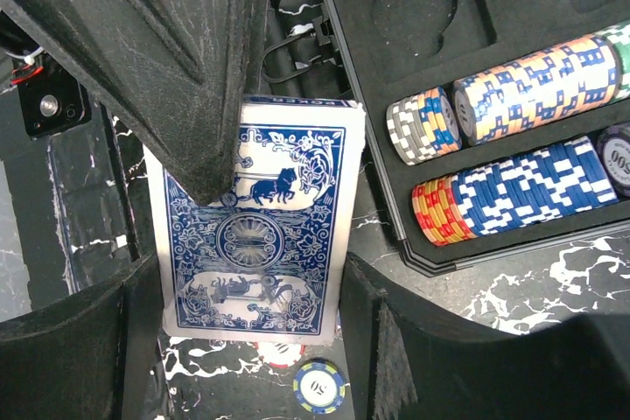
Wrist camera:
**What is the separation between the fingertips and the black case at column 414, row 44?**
19 cm

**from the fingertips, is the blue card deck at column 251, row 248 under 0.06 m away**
Yes

